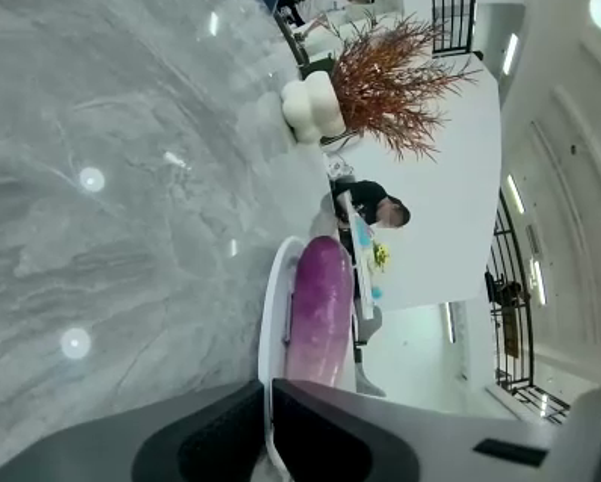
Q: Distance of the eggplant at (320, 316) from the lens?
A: 5.9 inches.
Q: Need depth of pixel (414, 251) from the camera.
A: 115.1 inches.
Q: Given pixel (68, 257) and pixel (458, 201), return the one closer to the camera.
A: Pixel (68, 257).
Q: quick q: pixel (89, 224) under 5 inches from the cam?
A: Yes.
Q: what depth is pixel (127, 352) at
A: 2.2 inches.
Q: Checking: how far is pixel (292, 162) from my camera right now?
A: 12.2 inches.
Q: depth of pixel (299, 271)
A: 6.8 inches.
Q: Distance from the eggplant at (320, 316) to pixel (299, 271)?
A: 1.6 inches.
